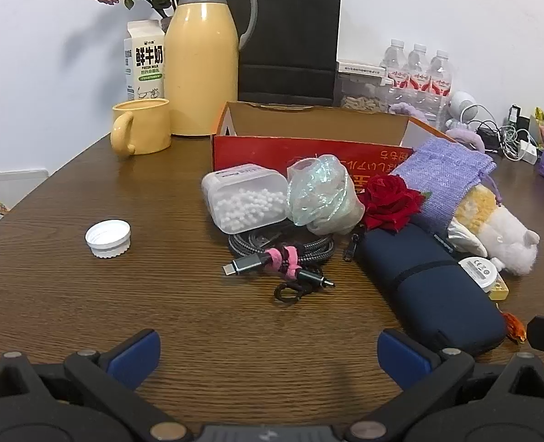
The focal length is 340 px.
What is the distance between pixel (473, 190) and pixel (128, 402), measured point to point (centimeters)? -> 32.9 cm
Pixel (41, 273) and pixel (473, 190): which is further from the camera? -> Pixel (473, 190)
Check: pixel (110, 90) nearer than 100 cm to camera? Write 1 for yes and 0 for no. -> 1
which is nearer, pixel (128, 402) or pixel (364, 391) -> Pixel (128, 402)
